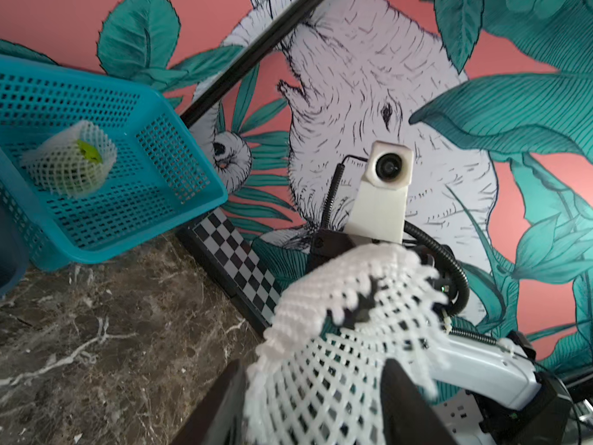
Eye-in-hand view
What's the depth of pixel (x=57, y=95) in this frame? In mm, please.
442 millimetres.

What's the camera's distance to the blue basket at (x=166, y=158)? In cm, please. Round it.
63 centimetres.

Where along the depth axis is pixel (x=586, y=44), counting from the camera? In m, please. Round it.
0.52 metres.

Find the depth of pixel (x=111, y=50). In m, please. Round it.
0.54 metres.

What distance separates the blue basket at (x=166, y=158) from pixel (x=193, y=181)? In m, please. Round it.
0.07 metres.

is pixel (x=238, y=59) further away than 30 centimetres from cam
Yes.

